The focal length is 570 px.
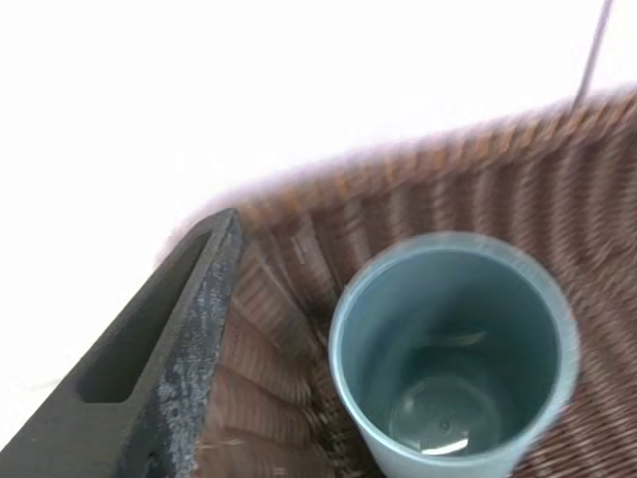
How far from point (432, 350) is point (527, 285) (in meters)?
0.079

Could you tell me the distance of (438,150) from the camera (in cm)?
23.5

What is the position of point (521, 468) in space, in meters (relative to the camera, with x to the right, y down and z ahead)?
(0.095, 0.108, 0.253)

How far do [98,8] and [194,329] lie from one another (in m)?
0.109

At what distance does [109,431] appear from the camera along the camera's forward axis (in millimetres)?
74

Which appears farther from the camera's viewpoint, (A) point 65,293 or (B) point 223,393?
(A) point 65,293

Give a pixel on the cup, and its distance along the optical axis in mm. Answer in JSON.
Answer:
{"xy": [454, 367], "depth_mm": 259}

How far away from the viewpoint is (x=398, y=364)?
0.248 m

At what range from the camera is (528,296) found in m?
0.185

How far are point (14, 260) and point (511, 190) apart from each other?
0.205 meters

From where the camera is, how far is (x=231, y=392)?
0.696 ft

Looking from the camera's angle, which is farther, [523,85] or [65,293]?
[65,293]

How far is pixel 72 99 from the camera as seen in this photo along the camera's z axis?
0.606 feet

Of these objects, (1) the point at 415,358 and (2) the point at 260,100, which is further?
(1) the point at 415,358

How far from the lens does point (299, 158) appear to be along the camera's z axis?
0.227 m

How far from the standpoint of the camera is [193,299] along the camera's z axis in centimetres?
9.7

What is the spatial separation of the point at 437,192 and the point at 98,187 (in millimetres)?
130

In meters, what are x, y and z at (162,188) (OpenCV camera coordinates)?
(-0.058, -0.019, 0.224)
